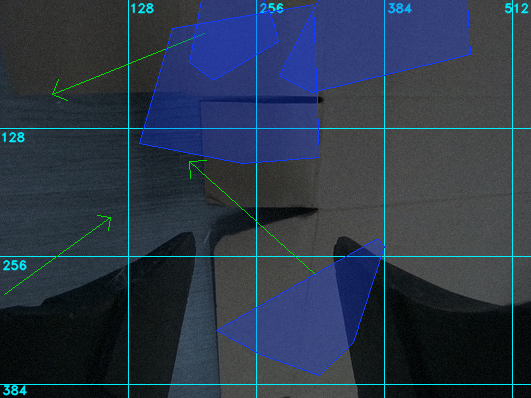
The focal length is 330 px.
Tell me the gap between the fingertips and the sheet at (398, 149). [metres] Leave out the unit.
0.105

